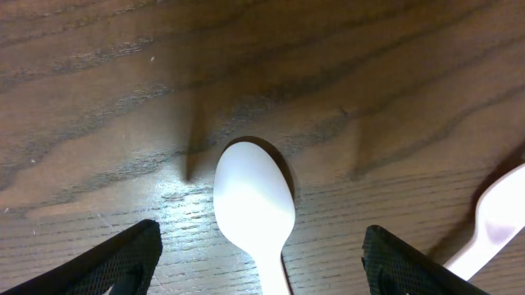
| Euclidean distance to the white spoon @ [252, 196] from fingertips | 2cm |
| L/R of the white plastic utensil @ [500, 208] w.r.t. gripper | Right |
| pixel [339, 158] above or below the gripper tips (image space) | Above |
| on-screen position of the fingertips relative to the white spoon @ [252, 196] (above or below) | Below |
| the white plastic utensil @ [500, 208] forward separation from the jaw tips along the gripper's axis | 2cm |
